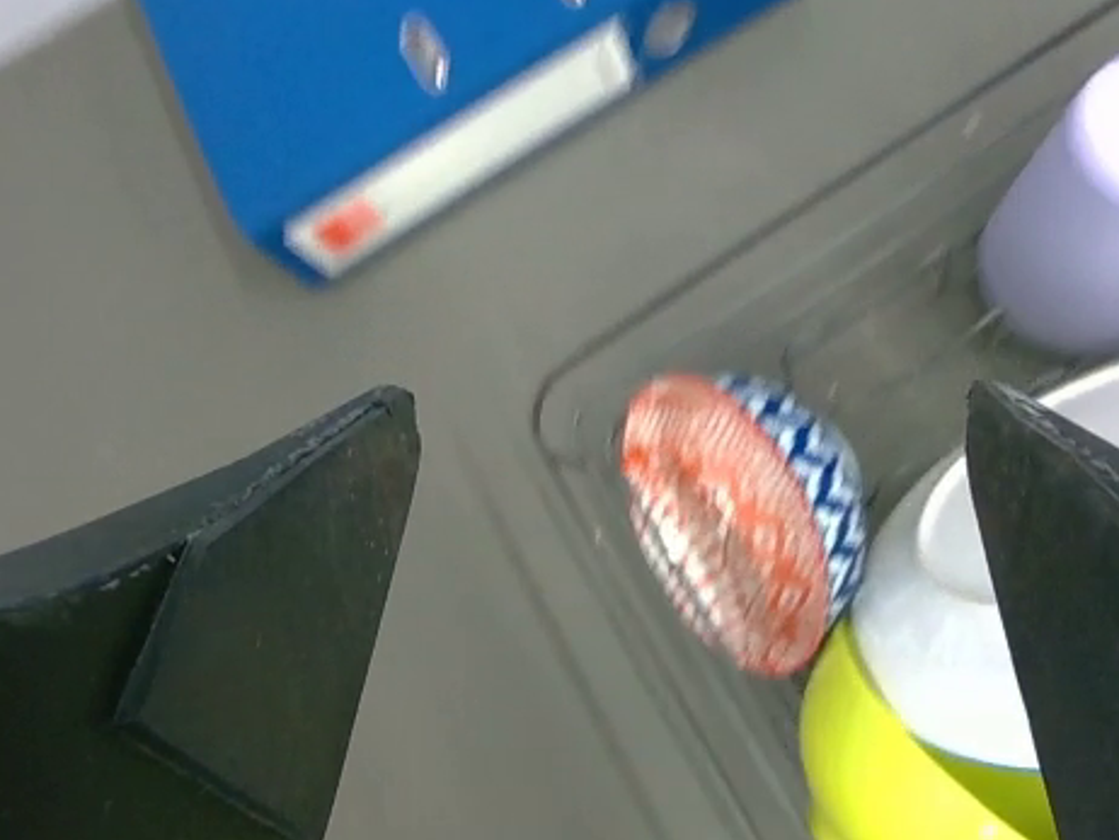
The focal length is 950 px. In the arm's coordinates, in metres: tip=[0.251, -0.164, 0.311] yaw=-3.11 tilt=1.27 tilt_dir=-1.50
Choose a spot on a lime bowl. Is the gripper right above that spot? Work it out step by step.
Lime bowl: at (936, 771)
Spot straight below the gripper: (780, 555)
Error right in the image: about 0.044 m
Error up in the image: about -0.064 m
Image right, in the arm's axes = (cos(yaw), sin(yaw)) = (cos(-3.11), sin(-3.11)) = (-1.000, -0.032)
Image up, in the arm's axes = (-sin(yaw), cos(yaw)) = (0.032, -1.000)
Move = error right * image right + error up * image up = 0.044 * (-1.000, -0.032) + (-0.064) * (0.032, -1.000) = (-0.046, 0.063) m
New position = tip + move = (0.251, -0.164) + (-0.046, 0.063) = (0.205, -0.101) m
Length of the move = sqrt((-0.046)^2 + 0.063^2) = 0.078 m
Lined up (within 0.02 m)? 0.078 >= 0.02, so no
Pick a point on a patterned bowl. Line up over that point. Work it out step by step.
Patterned bowl: at (732, 514)
Spot straight below the gripper: (780, 555)
Error right in the image: about -0.018 m
Error up in the image: about 0.016 m
Image right, in the arm's axes = (cos(yaw), sin(yaw)) = (cos(-3.11), sin(-3.11)) = (-1.000, -0.032)
Image up, in the arm's axes = (-sin(yaw), cos(yaw)) = (0.032, -1.000)
Move = error right * image right + error up * image up = -0.018 * (-1.000, -0.032) + 0.016 * (0.032, -1.000) = (0.019, -0.015) m
New position = tip + move = (0.251, -0.164) + (0.019, -0.015) = (0.270, -0.179) m
Length of the move = sqrt(0.019^2 + (-0.015)^2) = 0.024 m
Already lined up (within 0.02 m)? 0.024 >= 0.02, so no
